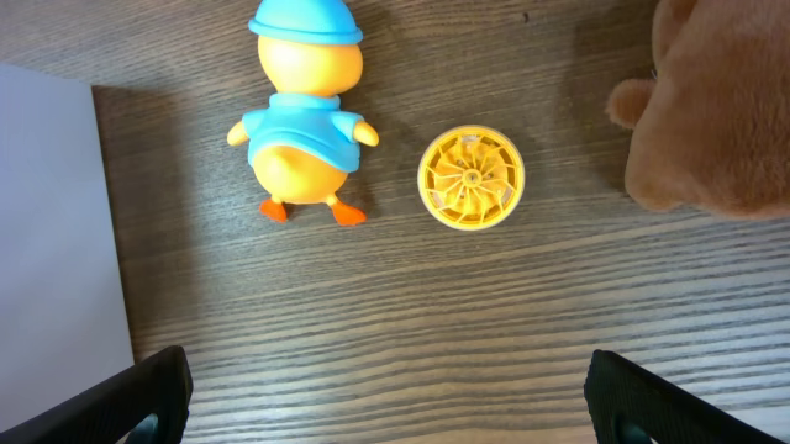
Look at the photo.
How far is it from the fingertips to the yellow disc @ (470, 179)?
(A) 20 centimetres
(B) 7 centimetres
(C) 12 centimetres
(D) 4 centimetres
C
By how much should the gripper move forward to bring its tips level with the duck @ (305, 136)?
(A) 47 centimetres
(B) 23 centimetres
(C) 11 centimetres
C
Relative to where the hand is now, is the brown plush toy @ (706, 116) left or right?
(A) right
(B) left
A
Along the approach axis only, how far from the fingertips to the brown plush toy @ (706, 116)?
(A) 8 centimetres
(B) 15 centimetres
A
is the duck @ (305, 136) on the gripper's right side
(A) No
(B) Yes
A
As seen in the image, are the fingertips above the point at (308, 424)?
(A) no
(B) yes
B
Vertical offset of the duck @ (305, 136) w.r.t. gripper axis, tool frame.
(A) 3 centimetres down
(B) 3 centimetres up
B
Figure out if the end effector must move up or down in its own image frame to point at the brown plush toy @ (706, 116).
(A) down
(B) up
B
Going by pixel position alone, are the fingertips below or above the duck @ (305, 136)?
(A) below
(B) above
A
